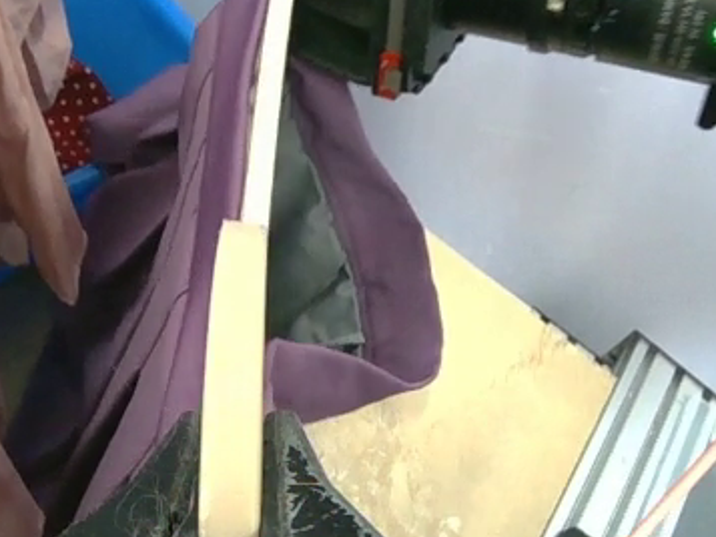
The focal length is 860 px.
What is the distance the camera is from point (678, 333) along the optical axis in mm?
763

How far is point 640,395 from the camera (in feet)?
2.464

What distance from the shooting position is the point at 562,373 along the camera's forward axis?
74.1 cm

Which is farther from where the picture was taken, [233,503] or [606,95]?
[606,95]

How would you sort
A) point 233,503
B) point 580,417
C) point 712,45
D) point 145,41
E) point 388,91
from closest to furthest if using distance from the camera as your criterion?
point 233,503 → point 712,45 → point 388,91 → point 145,41 → point 580,417

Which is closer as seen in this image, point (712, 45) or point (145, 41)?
point (712, 45)

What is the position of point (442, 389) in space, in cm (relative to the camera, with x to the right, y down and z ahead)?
(6.5, 9.6, 68.7)

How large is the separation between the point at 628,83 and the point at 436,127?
0.168 metres

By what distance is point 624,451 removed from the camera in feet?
2.347

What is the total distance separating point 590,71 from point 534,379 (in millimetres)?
250

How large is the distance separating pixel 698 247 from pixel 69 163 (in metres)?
0.489

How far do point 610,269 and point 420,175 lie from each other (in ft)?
0.608

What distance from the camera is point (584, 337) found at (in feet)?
2.677

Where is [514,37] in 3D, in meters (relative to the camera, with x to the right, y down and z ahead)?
(0.056, -0.083, 0.318)

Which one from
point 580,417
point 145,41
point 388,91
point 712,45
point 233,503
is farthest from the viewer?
point 580,417

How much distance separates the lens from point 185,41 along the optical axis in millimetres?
605

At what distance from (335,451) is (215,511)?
1.782 feet

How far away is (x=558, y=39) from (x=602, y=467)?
47.6 cm

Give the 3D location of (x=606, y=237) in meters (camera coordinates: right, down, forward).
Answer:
(0.206, -0.025, 0.739)

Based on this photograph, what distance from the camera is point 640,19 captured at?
28.9cm

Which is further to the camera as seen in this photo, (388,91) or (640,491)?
(640,491)

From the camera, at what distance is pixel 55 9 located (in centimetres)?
46.7

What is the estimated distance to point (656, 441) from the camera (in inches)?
28.78
